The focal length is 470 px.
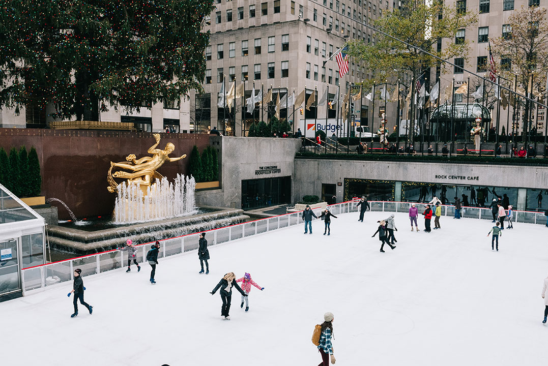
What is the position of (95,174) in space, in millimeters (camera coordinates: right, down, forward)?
(-9732, -454, 25268)

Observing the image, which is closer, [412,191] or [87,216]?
[87,216]

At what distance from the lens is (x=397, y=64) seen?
46.9 metres

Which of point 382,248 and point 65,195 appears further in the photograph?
point 65,195

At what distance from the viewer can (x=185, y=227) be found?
24062 mm

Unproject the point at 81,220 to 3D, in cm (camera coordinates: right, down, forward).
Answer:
(-1011, 199, 2422)

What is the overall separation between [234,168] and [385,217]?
11160 millimetres

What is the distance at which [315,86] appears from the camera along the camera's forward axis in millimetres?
64906

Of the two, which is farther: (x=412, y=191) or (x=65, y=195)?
(x=412, y=191)

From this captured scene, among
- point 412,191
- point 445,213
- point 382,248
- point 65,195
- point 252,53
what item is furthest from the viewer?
point 252,53

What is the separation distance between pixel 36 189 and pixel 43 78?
19.1 ft

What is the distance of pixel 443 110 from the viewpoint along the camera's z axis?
170 ft

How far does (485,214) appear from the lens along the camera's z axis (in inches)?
1143

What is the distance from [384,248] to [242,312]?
9.92 metres

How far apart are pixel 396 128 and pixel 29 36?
29.1m

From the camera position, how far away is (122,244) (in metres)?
20.5

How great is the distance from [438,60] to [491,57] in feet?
39.2

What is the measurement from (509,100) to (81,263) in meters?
37.8

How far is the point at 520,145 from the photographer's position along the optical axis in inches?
1637

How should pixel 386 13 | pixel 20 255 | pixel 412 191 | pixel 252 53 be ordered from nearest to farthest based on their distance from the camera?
pixel 20 255 → pixel 412 191 → pixel 386 13 → pixel 252 53

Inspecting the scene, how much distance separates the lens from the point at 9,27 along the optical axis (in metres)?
22.6

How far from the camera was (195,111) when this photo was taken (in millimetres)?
64681

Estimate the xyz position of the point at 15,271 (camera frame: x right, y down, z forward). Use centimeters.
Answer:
(-763, 261, 1352)
